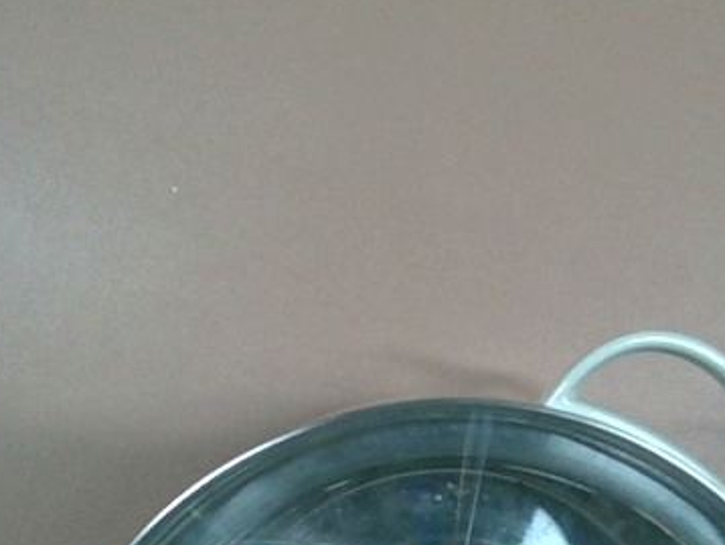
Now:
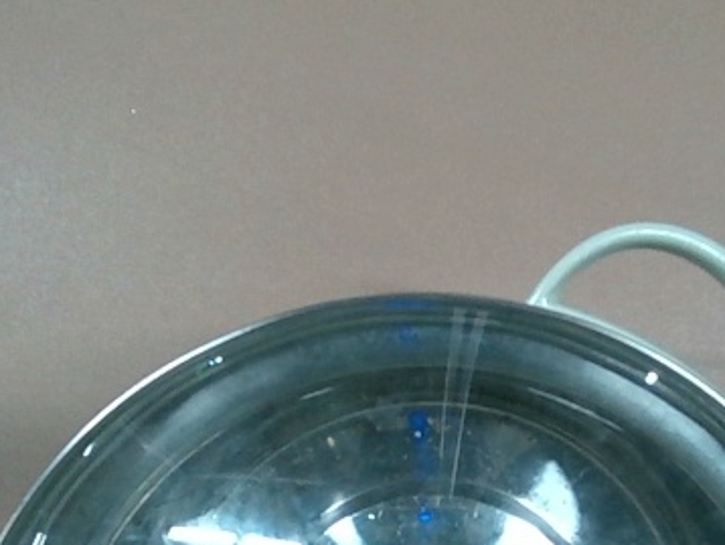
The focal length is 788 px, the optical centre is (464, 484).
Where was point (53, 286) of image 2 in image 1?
[96, 350]
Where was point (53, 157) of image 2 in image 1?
[98, 230]
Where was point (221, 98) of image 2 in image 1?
[256, 178]
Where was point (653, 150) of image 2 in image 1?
[653, 233]
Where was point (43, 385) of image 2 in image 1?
[84, 442]
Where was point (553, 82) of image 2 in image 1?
[563, 169]
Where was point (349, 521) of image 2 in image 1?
out of view
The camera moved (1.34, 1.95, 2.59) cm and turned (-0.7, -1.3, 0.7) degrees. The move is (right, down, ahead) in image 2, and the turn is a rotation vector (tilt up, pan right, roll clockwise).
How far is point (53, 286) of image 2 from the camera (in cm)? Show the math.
Same point in image 1: (96, 350)
Lens distortion: small
Corrected for the turn = (96, 350) rotated by (0.7, 1.3, -0.7) degrees = (115, 346)
Disparity in x = 115 − 53 = 62 px
Pixels from centre = 115 − 464 = -349 px
Depth = (focal length × move right − pixels from centre × move ahead) / disparity = (788 × 1.34 − (-349) × 2.59) / 62 = (1055.92 − (-903.91)) / 62 = 1959.83 / 62 = 31.6 cm
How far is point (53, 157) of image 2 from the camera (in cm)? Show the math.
Same point in image 1: (98, 230)
Lens distortion: small
Corrected for the turn = (98, 230) rotated by (0.7, 1.3, -0.7) degrees = (115, 226)
Disparity in y = 226 − 157 = 69 px
Pixels from centre = 226 − 484 = -258 px
Depth = (focal length × move down − pixels from centre × move ahead) / disparity = (788 × 1.95 − (-258) × 2.59) / 69 = (1536.6 − (-668.22)) / 69 = 2204.82 / 69 = 32.0 cm
